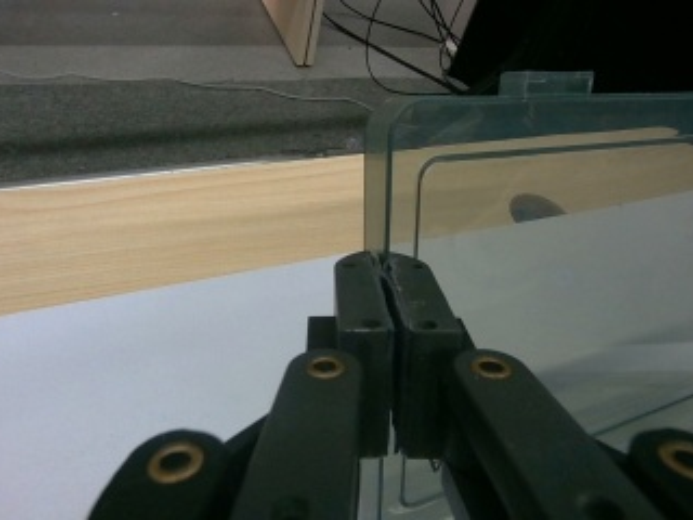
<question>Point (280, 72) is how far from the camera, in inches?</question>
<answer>It's about 61.7in away.</answer>
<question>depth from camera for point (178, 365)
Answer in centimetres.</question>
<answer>It's 19.9cm away.</answer>
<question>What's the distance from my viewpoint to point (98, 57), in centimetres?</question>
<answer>140.5cm from the camera.</answer>
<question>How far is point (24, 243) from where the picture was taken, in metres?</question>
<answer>Its depth is about 0.242m.</answer>
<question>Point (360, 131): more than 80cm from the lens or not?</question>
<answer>yes</answer>
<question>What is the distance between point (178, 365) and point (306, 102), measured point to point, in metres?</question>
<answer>1.405m</answer>
